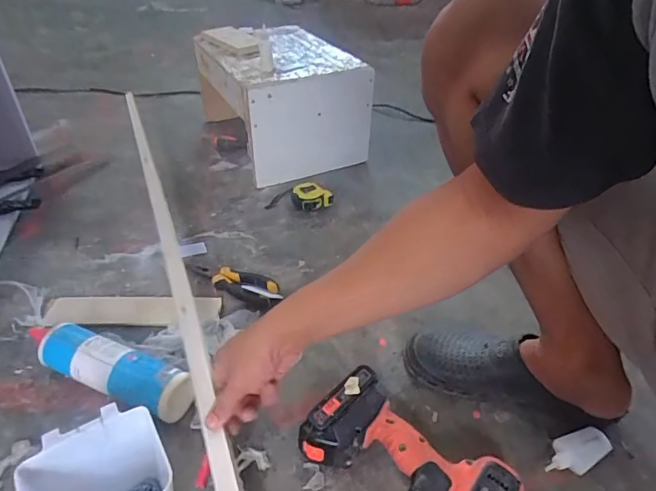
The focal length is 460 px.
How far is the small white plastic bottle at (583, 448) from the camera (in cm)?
55.4
